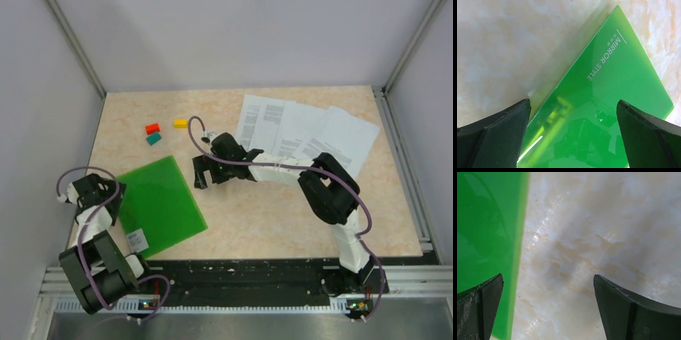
the folder at (466, 231) left/right of gripper: left
the folder at (466, 231) approach depth from fingertips: 9.7cm
